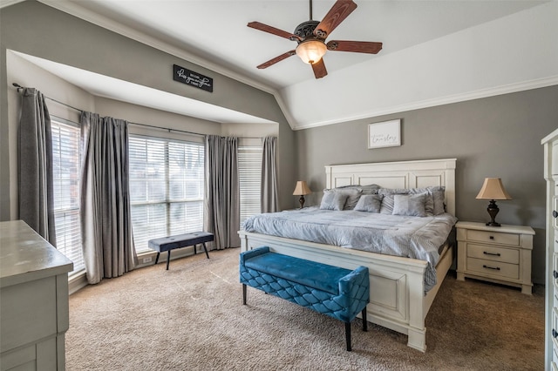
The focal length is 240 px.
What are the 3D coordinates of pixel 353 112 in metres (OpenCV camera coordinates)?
(1.36, -1.33, 4.43)

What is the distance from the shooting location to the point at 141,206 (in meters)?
3.85

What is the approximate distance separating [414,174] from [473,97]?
1285 millimetres

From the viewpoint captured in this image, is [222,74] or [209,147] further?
[209,147]

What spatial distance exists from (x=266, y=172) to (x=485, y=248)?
3.51m

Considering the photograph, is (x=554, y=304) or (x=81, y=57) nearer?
(x=554, y=304)

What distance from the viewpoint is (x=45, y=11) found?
7.50 ft

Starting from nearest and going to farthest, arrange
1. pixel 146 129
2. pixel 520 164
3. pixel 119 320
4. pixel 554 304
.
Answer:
pixel 554 304 < pixel 119 320 < pixel 520 164 < pixel 146 129

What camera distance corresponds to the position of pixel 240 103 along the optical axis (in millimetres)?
4098

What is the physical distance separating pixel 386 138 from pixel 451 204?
139 cm

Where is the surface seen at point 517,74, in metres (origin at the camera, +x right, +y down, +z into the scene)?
(2.96, -1.38, 3.02)

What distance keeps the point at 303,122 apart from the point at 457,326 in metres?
4.06

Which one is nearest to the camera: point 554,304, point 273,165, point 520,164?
point 554,304

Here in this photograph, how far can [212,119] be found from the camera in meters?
4.65

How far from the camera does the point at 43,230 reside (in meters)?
2.36

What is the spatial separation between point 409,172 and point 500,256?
60.9 inches

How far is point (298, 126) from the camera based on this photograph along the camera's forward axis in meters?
5.24

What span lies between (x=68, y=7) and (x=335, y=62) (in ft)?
10.3

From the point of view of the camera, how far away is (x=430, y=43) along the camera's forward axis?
3092mm

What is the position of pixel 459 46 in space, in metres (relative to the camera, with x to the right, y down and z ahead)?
(2.23, -1.71, 3.00)

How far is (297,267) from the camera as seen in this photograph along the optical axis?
7.29 feet

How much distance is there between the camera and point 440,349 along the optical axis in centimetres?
186
